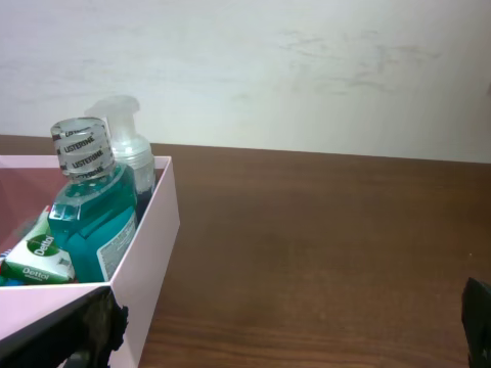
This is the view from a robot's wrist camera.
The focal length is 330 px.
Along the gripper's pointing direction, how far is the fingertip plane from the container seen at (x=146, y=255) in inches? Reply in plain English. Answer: Depth-wise, along the approach, the container seen at (x=146, y=255) lies in front of the fingers by 6.0 inches.
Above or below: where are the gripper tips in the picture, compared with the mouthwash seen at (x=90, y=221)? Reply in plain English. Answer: The gripper tips appear below the mouthwash seen at (x=90, y=221) in the picture.
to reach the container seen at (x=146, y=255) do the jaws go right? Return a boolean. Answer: false
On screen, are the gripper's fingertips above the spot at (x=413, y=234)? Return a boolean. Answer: False.
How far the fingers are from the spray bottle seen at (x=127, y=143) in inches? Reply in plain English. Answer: Straight-line range from the fingertips to the spray bottle seen at (x=127, y=143): 9.9 inches.
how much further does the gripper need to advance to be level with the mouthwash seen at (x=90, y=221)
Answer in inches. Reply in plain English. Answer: Projected onto the approach axis, the distance from the fingertips to the mouthwash seen at (x=90, y=221) comes to 4.6 inches.
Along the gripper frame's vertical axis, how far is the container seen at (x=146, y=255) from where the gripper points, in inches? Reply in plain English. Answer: The gripper's vertical error to the container seen at (x=146, y=255), expressed in its own frame, is 3.8 inches down.
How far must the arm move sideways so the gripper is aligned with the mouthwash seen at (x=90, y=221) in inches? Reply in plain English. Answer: To line the gripper up with the mouthwash seen at (x=90, y=221), it needs to move 4.9 inches to the left.
